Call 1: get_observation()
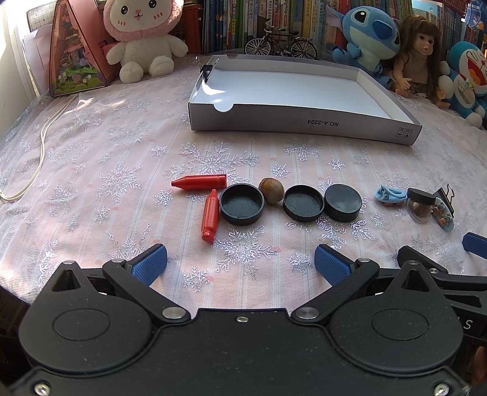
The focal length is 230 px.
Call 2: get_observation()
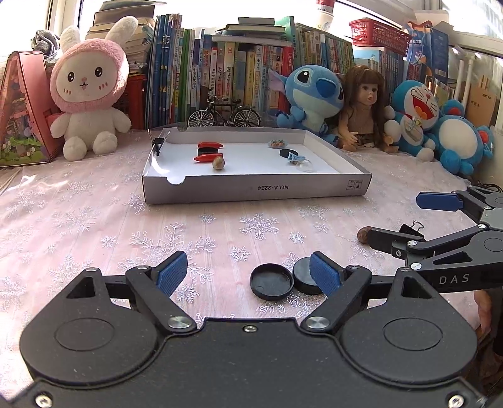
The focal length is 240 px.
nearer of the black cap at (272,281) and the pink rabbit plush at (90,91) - The black cap
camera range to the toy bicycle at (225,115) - 0.563 m
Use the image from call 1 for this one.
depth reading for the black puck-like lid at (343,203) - 0.170 m
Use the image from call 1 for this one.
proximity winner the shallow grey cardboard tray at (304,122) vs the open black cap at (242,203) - The open black cap
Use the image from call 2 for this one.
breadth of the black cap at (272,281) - 0.034 m
